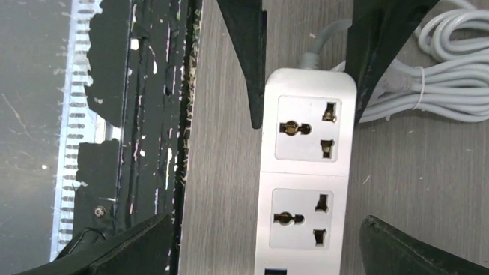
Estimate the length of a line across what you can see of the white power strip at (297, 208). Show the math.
Physical size ≈ 4.7 cm
Edge pixels: (258, 206), (345, 212)
Size in pixels = √((345 - 258)² + (212 - 206)²) = 87 px
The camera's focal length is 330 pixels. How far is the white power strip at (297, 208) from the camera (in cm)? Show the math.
Distance from the camera = focal length × physical size / size in pixels = 330 × 4.7 / 87 = 17.8 cm
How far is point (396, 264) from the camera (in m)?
0.105
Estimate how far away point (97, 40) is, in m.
0.333
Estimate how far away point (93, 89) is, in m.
0.331
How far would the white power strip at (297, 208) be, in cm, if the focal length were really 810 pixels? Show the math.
Distance from the camera = focal length × physical size / size in pixels = 810 × 4.7 / 87 = 43.8 cm
